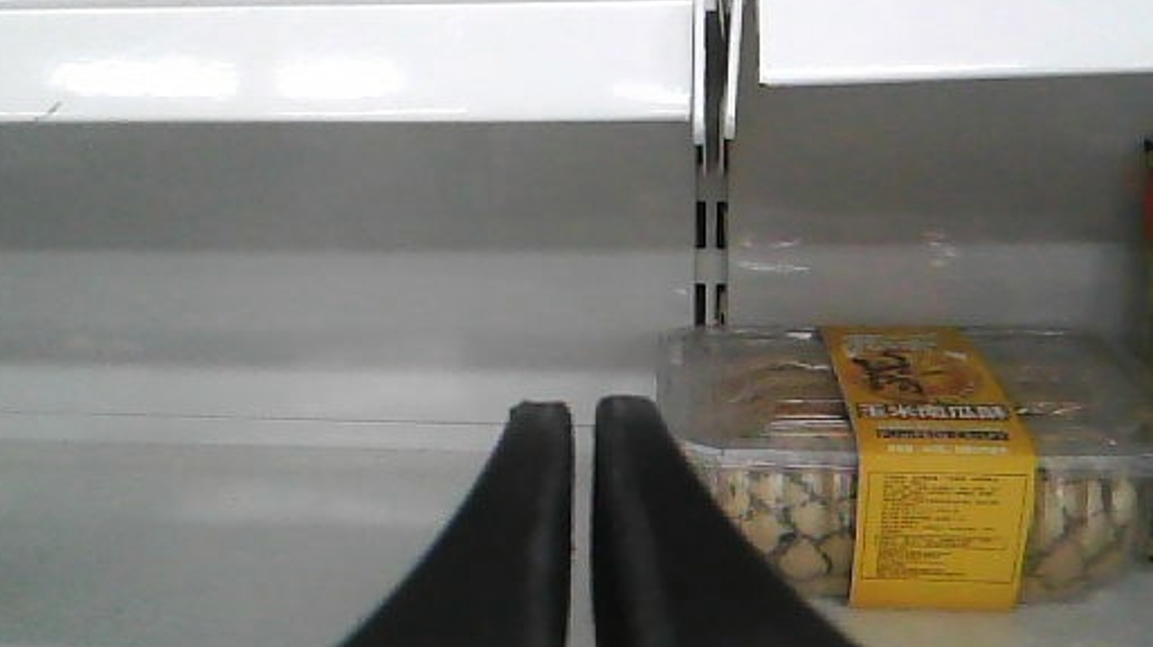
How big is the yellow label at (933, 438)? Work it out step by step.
Actual size: about 14.5 cm
Edge pixels: (922, 328), (951, 607)
Size in pixels = sqrt((951 - 922)^2 + (607 - 328)^2) = 281 px
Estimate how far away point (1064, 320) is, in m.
0.61
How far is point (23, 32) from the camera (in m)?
0.28
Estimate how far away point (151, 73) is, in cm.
27.0
